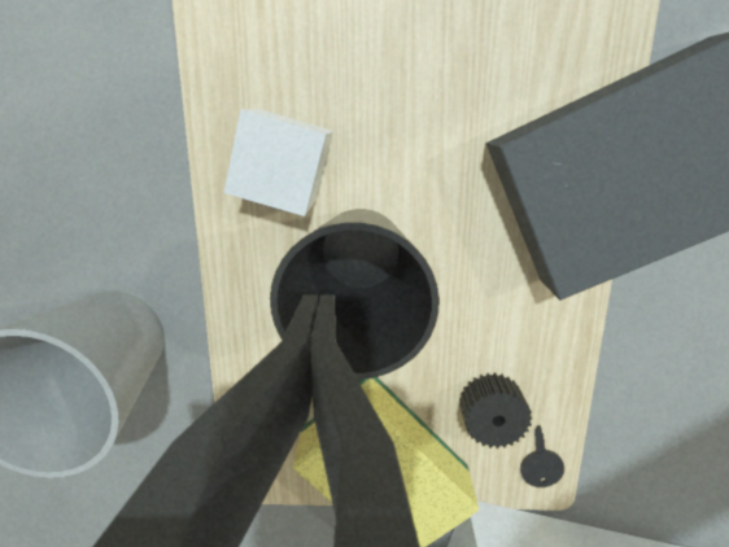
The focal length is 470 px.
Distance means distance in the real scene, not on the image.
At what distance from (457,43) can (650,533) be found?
0.341m

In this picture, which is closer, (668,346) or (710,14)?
(710,14)

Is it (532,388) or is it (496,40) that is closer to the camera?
(496,40)

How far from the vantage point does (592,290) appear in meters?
0.266

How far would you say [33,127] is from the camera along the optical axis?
0.812 ft

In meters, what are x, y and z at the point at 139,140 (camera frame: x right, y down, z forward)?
(-0.119, -0.071, 0.248)

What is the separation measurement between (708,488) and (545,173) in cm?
25.4

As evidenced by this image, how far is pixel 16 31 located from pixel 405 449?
11.55 inches

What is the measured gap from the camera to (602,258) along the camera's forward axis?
8.95 inches

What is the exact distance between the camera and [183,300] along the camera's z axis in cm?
27.8

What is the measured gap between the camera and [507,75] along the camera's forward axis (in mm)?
230

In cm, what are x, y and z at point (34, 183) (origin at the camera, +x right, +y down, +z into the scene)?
(-18.0, -4.9, 25.7)

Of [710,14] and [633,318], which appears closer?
[710,14]

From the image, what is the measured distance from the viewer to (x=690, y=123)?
0.206 metres

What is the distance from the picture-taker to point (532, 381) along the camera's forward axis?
0.286 metres

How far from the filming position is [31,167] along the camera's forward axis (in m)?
0.255

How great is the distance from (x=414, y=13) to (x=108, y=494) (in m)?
0.355
